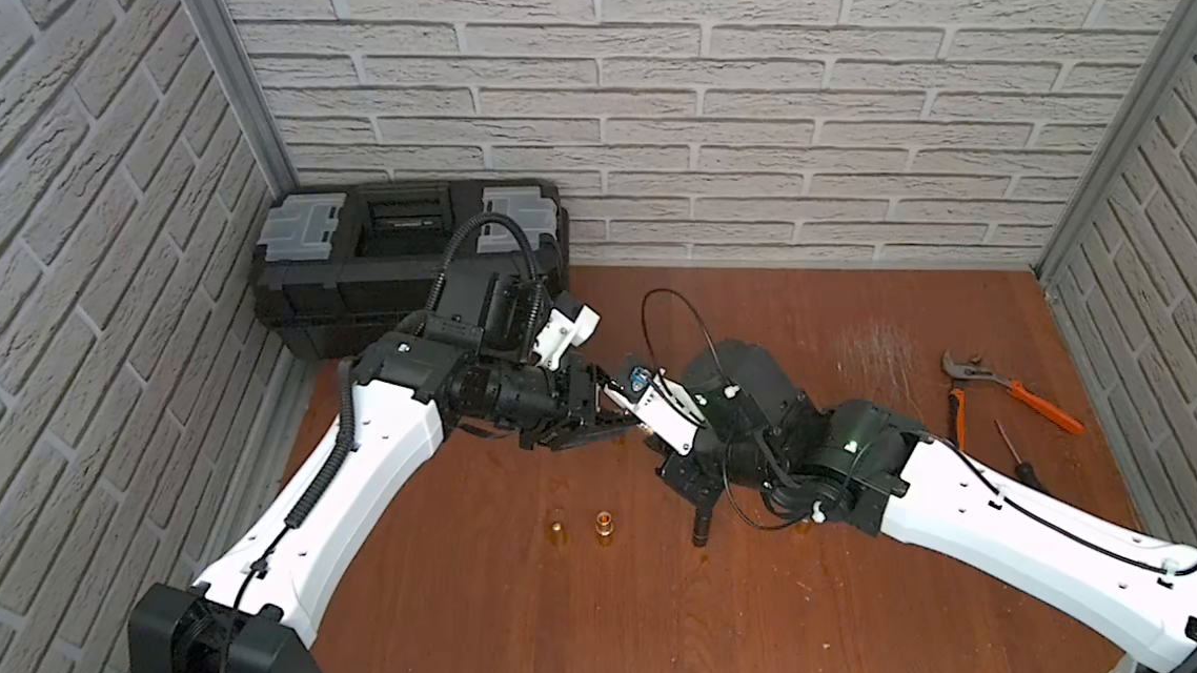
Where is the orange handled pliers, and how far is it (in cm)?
(956, 373), 108.9 cm
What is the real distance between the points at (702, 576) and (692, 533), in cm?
5.2
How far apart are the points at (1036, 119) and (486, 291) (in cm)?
85.1
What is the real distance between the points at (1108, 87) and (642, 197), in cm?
65.8
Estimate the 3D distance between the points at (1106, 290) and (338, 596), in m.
1.115
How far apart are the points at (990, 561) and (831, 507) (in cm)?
10.1
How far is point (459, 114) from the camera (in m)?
1.060
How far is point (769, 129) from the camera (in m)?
1.088
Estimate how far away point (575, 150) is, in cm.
110.9
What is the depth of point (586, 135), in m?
1.091
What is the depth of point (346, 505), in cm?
47.4
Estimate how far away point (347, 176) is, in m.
1.142
